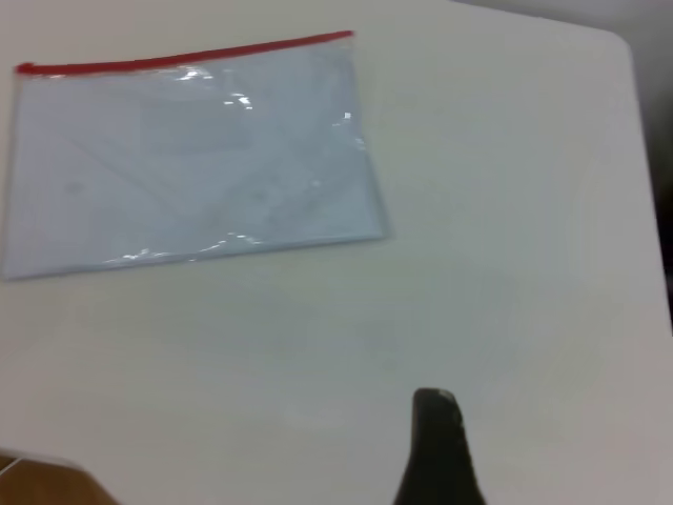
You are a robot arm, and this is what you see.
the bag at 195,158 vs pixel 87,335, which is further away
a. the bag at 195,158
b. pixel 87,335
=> a
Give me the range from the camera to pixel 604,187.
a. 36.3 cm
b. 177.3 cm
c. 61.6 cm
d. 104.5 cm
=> c
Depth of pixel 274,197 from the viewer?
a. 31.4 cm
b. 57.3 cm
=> b
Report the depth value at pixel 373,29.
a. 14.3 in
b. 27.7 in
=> b
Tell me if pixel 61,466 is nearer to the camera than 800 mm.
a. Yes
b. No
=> a
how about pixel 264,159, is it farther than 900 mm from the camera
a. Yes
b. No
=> b
